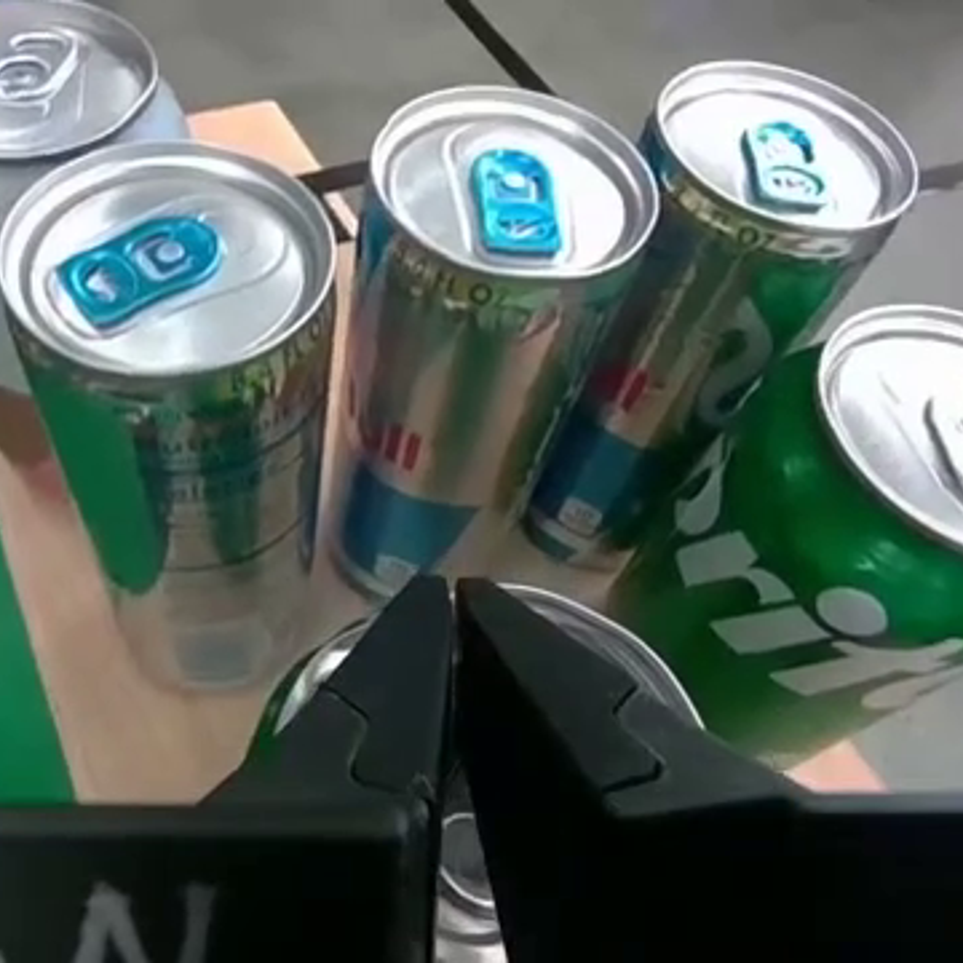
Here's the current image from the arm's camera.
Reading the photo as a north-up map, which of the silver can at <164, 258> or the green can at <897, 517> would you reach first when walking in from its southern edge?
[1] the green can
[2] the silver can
[1]
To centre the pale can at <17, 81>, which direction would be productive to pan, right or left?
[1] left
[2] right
[1]
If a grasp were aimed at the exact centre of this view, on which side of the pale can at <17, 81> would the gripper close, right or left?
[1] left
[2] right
[2]
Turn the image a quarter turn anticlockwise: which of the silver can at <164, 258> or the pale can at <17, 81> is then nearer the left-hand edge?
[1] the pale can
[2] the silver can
[1]
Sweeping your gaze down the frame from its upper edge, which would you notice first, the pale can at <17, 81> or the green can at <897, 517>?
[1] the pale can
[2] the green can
[1]
